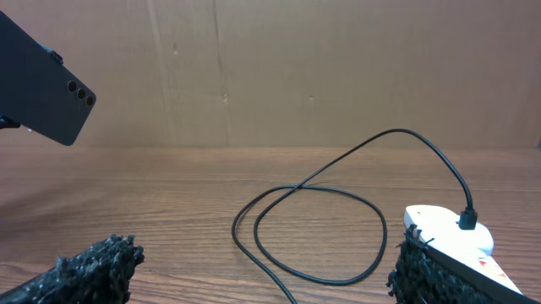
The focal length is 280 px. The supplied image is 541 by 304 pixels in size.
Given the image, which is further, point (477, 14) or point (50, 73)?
point (477, 14)

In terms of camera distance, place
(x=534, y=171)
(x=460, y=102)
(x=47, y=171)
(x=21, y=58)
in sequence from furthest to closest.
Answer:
(x=47, y=171) → (x=460, y=102) → (x=534, y=171) → (x=21, y=58)

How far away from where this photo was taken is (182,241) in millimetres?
371

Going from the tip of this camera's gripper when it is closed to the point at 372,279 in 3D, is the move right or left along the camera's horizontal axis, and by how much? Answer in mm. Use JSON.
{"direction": "right", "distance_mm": 116}

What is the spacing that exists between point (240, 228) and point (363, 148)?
0.356 m

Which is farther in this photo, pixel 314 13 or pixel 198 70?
pixel 198 70

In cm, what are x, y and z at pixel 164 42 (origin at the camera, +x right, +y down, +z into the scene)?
(-22.4, -23.4, 59.0)

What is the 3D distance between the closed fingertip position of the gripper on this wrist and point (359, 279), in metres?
0.253

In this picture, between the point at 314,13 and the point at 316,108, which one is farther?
the point at 316,108

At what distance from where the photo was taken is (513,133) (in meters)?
0.567

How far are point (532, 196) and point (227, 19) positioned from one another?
611 millimetres

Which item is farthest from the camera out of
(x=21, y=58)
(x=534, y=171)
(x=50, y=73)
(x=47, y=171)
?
(x=47, y=171)

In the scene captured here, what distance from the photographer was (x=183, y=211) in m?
0.433

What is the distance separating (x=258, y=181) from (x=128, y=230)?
224 millimetres

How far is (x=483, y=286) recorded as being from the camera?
6.1 centimetres

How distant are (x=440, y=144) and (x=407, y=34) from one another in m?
0.250

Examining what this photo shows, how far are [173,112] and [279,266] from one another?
0.466 metres

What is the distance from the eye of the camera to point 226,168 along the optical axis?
0.559m

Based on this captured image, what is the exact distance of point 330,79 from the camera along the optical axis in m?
0.573

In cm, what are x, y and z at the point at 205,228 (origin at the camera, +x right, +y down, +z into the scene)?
(-8.9, 11.2, 39.4)

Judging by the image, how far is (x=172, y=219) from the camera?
0.419m

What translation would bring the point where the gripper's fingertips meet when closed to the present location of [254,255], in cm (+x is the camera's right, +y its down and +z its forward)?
(-1.7, 9.7, 24.9)

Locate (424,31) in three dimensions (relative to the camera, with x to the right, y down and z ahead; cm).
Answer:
(29.6, -22.5, 51.3)

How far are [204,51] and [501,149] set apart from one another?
2.170ft

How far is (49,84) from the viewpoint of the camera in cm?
29.0

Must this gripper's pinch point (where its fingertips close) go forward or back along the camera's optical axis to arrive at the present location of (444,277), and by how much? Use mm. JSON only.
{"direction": "back", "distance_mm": 23}

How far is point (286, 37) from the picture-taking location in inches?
21.72
